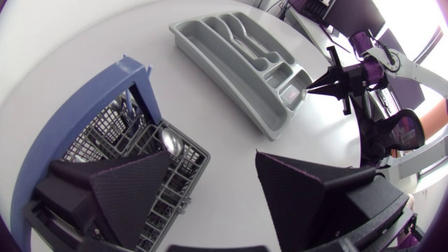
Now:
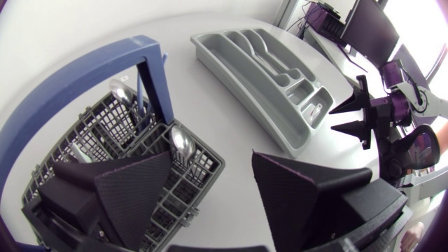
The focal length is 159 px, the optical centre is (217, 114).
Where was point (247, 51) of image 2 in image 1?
[225, 36]
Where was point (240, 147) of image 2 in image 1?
[222, 131]
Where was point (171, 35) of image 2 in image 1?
[150, 23]
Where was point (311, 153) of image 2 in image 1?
[289, 132]
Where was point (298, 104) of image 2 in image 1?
[276, 87]
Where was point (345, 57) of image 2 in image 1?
[327, 38]
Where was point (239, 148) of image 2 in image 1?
[220, 133]
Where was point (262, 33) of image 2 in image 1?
[241, 17]
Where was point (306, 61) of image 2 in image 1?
[285, 43]
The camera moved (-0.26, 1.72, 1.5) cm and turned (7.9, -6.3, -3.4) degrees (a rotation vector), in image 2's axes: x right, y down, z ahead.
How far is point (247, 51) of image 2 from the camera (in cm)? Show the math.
In image 1: (225, 36)
Lens distortion: too large to triangulate
Estimated depth ≈ 41.7 cm
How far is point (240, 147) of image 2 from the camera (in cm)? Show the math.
In image 1: (222, 131)
Lens distortion: small
With the camera's turn undone = (222, 131) rotated by (-7.9, 6.3, 3.4) degrees = (238, 155)
Disparity in y = 155 - 147 = 8 px, too small to triangulate
Estimated depth ≈ 27.8 cm
